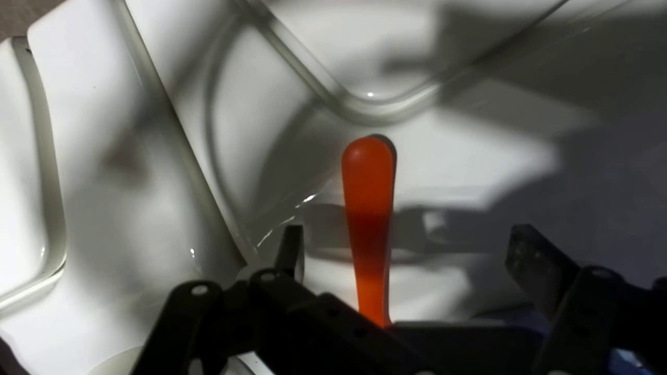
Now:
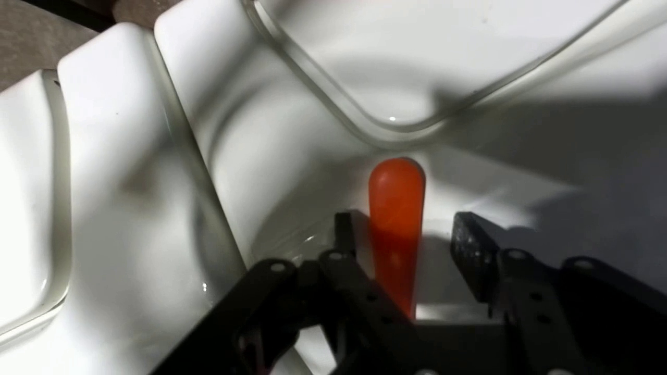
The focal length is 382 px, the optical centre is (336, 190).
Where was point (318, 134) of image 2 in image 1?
[296, 109]
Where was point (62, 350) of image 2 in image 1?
[65, 312]
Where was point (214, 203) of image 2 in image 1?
[200, 176]
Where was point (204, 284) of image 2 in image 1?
[192, 250]
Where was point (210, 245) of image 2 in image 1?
[196, 217]
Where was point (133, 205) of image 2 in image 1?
[119, 179]
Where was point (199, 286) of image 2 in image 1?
[188, 252]
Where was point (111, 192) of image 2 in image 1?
[97, 166]
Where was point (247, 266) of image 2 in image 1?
[232, 236]
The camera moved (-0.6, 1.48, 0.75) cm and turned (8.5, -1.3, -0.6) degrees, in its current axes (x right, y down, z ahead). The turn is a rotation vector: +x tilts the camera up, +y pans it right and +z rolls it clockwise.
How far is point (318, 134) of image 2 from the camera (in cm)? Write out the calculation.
Match in image 1: (296, 109)
Lens distortion: small
Corrected for the turn = (296, 109) rotated by (-8.5, 1.3, 0.6) degrees = (306, 167)
Parallax in y = 167 − 134 = 33 px
Pixels from centre = 167 − 190 = -23 px
Depth = (focal length × move down − pixels from centre × move ahead) ÷ parallax = (382 × 1.48 − (-23) × 0.75) ÷ 33 = (565.36 − (-17.25)) ÷ 33 = 582.61 ÷ 33 = 17.7 cm
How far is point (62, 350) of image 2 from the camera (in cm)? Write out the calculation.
Match in image 1: (65, 312)
Lens distortion: small
Corrected for the turn = (65, 312) rotated by (-8.5, 1.3, 0.6) degrees = (60, 372)
Parallax in y = 372 − 350 = 22 px
Pixels from centre = 372 − 190 = 182 px
Depth = (focal length × move down − pixels from centre × move ahead) ÷ parallax = (382 × 1.48 − 182 × 0.75) ÷ 22 = (565.36 − 136.5) ÷ 22 = 428.86 ÷ 22 = 19.5 cm
